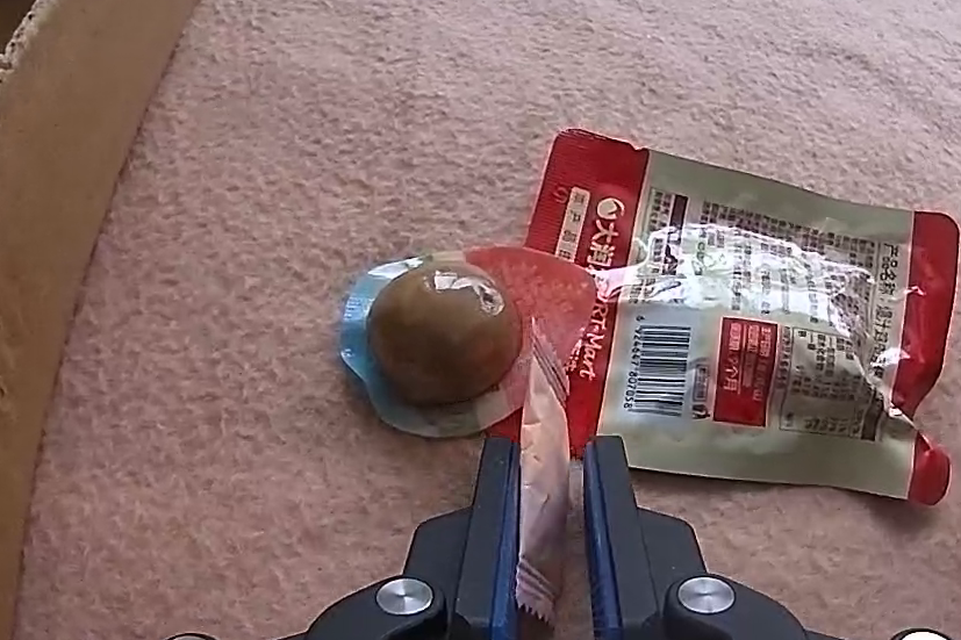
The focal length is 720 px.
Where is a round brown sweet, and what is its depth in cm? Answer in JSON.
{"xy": [439, 326], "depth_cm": 12.7}
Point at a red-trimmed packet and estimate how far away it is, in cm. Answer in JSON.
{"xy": [769, 326], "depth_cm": 14.1}
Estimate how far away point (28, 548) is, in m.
0.10
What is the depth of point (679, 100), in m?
0.20
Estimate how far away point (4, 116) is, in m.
0.09
